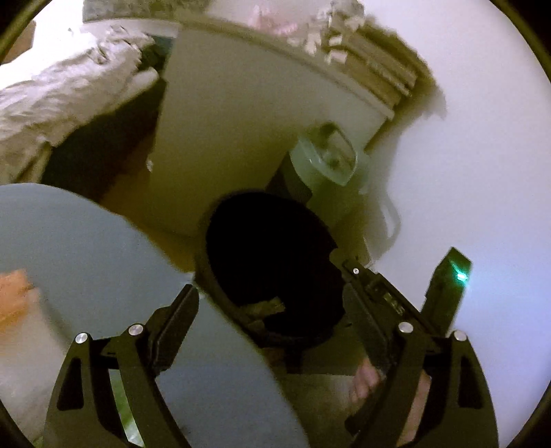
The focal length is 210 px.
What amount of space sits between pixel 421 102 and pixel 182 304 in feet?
2.17

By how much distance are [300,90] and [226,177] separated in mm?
315

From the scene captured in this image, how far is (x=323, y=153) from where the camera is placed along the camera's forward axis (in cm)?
40.9

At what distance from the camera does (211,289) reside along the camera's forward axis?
0.735 ft

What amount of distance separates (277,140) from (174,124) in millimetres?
269

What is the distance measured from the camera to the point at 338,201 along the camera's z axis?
1.329ft

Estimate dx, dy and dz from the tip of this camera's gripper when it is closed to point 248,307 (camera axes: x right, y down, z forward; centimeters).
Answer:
(-4.9, 13.2, 30.5)

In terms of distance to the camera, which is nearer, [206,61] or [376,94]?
[206,61]

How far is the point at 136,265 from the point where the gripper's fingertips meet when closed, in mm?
110

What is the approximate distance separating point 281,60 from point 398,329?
1.605 feet

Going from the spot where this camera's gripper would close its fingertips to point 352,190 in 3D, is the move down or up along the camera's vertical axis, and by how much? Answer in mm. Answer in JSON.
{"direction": "up", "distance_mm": 111}

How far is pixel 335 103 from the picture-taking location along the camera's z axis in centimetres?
43.5

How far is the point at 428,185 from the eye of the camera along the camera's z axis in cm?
37.9

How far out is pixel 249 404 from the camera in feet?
0.39

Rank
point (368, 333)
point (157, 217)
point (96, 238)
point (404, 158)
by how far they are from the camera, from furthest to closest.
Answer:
point (157, 217)
point (404, 158)
point (96, 238)
point (368, 333)

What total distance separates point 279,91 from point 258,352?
1.595 feet

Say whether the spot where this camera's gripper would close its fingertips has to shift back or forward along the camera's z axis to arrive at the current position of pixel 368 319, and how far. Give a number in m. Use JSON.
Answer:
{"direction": "back", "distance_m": 0.055}

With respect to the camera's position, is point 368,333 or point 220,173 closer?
point 368,333

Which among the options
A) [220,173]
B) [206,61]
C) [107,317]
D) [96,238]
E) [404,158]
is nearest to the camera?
[107,317]

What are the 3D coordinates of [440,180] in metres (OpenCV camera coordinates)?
(0.376, -0.110, 0.350)

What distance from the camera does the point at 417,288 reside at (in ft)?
1.20

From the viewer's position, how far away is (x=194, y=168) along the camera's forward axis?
55.2 cm

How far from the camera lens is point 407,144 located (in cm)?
44.4

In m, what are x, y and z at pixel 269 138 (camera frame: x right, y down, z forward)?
(-0.004, -0.233, 0.504)

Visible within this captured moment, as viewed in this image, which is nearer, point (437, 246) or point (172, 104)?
point (437, 246)

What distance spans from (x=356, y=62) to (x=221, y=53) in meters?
0.31

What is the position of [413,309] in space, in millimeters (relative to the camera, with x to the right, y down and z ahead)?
(115, 65, 134)
